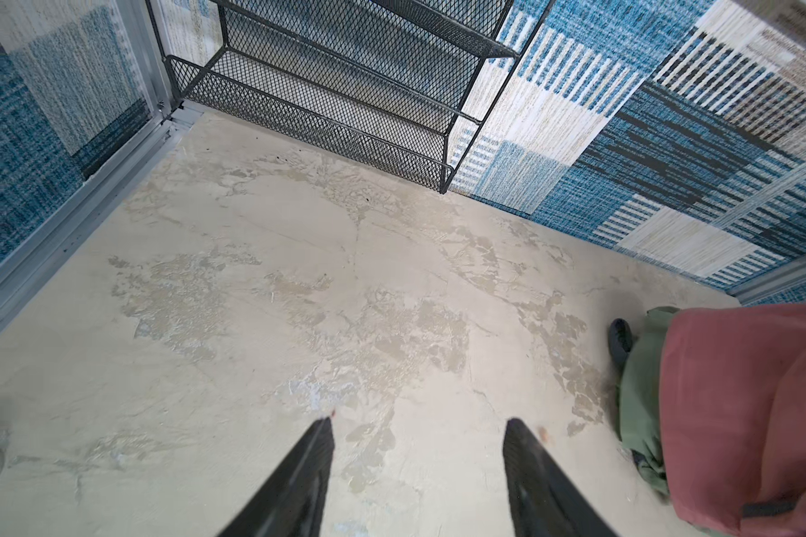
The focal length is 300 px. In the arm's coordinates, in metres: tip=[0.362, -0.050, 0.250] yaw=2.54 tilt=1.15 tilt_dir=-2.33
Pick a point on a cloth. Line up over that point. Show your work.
Cloth: at (637, 409)
Where the gripper would land: (326, 487)
Gap right in the image ≈ 0.364 m
Gap up in the image ≈ 0.076 m
Image right, in the arm's axes = (cos(yaw), sin(yaw)) = (cos(2.54), sin(2.54)) = (-0.824, 0.566)
Image up, in the arm's axes = (-sin(yaw), cos(yaw)) = (-0.566, -0.824)
Move = gap right × image right + gap up × image up = 0.364 × (-0.824, 0.566) + 0.076 × (-0.566, -0.824) = (-0.343, 0.143) m
Target = tip + move = (0.362, -0.050) + (-0.343, 0.143) = (0.019, 0.093) m
Length of the move = √((-0.343)² + 0.143²) = 0.372 m
Lined up before moving (within 0.02 m)? 0.372 ≥ 0.02, so no
